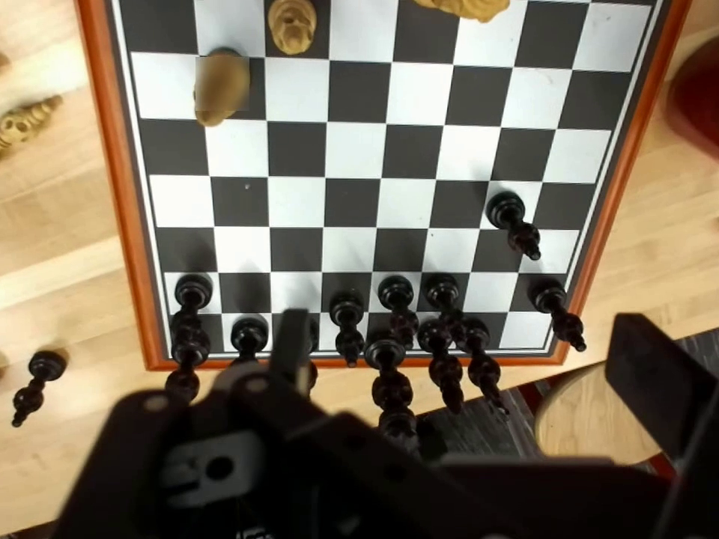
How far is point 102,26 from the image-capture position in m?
0.321

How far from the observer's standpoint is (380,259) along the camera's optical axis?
0.422m

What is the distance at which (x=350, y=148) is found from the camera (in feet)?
1.222

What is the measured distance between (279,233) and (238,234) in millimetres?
30

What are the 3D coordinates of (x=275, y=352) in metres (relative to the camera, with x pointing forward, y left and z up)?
(0.131, 0.020, -0.020)

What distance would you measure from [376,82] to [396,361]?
22.1 centimetres

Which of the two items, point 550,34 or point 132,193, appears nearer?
point 550,34

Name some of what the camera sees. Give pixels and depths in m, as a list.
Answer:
- board [296,203]: 0.391 m

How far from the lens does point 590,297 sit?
481mm

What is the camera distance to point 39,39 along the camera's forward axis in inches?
13.08

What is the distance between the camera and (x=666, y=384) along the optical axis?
5.16 inches

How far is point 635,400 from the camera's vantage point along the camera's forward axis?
14.5cm

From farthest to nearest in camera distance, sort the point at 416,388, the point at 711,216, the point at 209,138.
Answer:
the point at 416,388
the point at 711,216
the point at 209,138

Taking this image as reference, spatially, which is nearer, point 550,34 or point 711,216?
point 550,34

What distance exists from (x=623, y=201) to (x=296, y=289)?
266 millimetres

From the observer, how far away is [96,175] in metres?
0.382

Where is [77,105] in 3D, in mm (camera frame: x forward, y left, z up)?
(356, 182, 106)

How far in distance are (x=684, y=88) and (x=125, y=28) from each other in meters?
0.361
